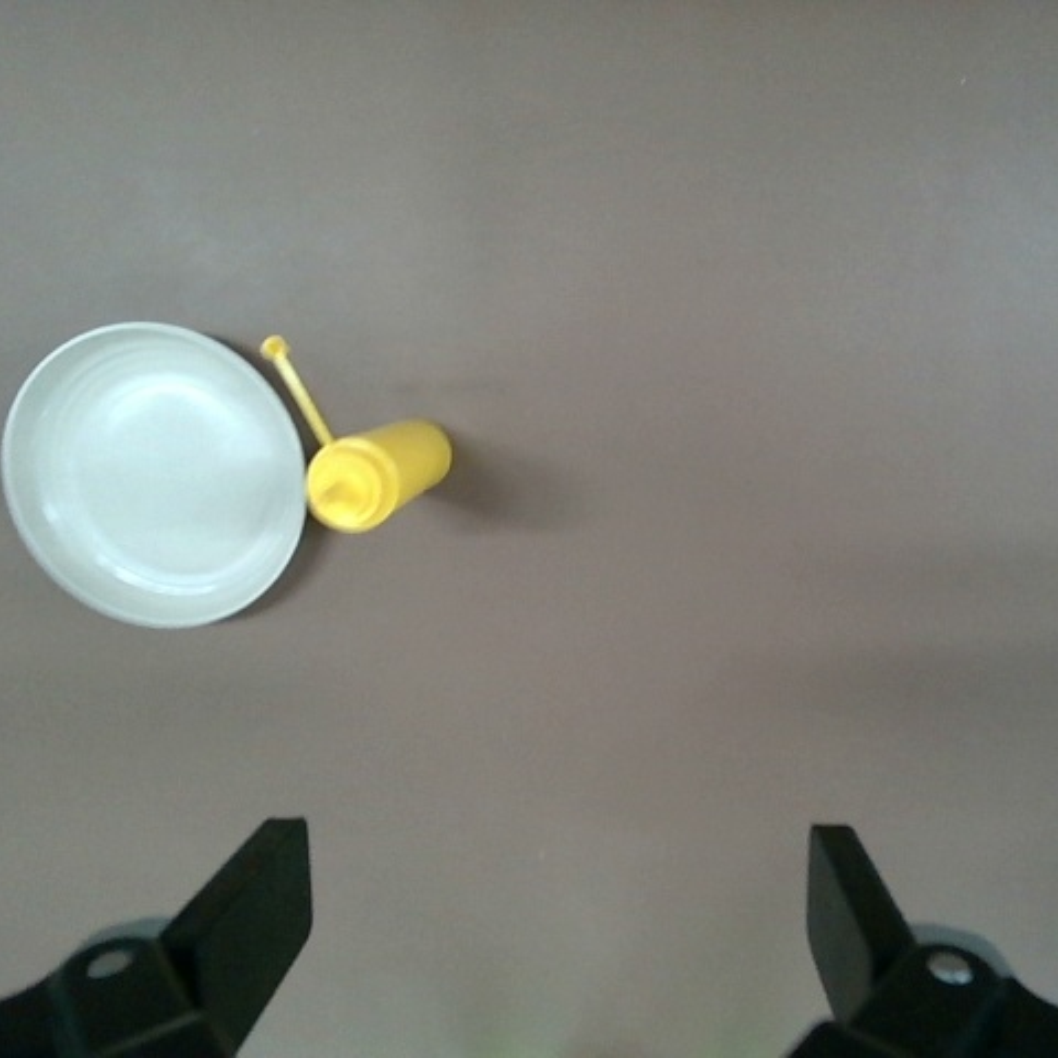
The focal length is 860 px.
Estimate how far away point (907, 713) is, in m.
0.607
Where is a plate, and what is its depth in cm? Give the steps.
Pixel: (148, 450)
Edges: (42, 362), (267, 587)
Size in pixels = √((267 - 42)² + (587 - 362)²) = 318 px
Real size ≈ 19.9 cm
Depth = focal length × real size / size in pixels = 860 × 19.9 / 318 = 53.8 cm
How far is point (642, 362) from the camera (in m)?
0.559
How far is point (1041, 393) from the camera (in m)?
0.562
